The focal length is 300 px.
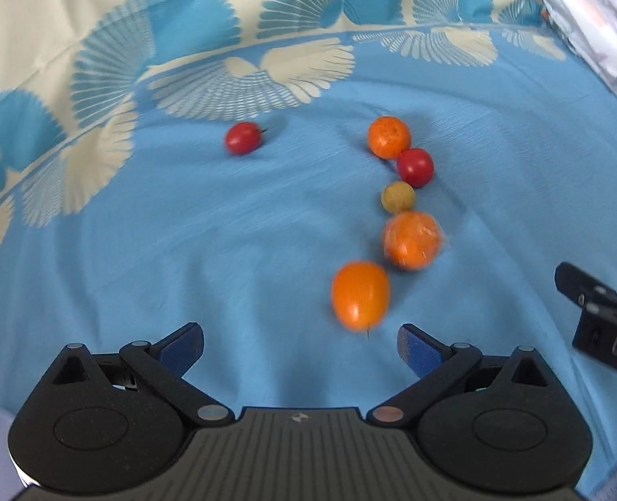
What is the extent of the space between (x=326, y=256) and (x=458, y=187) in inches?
4.80

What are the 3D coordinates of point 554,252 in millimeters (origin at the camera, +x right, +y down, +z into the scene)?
(191, 1, 173)

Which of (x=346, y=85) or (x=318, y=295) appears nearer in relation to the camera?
(x=318, y=295)

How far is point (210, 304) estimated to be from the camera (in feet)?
0.62

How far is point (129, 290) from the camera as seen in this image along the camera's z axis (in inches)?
8.00

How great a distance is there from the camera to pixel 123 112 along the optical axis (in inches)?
11.64

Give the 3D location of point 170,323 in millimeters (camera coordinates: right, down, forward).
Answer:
(-95, 50, 186)

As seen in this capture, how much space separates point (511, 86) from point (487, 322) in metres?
0.34

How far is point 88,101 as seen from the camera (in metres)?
0.29

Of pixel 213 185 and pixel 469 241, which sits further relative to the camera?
pixel 213 185

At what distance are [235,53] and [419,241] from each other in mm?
330

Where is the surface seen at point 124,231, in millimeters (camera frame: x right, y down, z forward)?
(-167, -18, 234)

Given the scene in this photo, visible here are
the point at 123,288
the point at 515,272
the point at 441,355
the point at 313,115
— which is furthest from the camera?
the point at 313,115

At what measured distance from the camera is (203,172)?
0.25 m

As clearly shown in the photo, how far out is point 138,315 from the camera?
0.19 metres

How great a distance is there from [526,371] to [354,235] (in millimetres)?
147

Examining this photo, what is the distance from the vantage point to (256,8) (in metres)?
0.28

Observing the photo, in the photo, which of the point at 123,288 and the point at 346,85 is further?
the point at 346,85

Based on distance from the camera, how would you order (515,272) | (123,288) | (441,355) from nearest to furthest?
(441,355) → (515,272) → (123,288)

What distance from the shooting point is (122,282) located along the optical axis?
208 millimetres

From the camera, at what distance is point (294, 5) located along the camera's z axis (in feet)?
0.96

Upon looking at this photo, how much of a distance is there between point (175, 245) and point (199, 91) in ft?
0.70

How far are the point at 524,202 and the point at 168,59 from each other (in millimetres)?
425
